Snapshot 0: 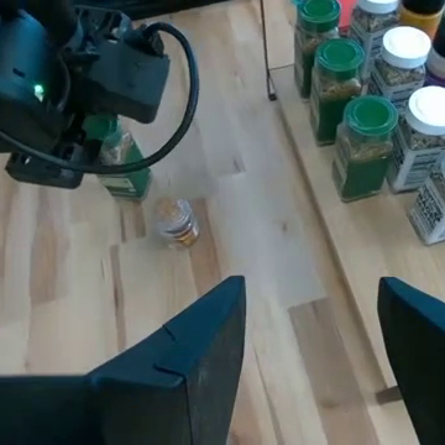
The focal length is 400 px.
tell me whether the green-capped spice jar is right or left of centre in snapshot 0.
Right
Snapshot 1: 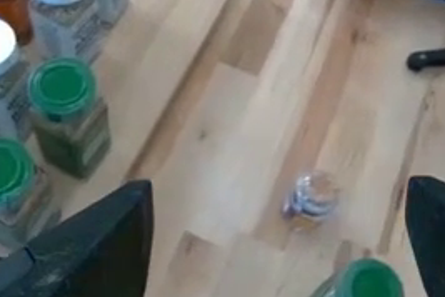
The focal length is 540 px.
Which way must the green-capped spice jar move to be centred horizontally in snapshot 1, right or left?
Right
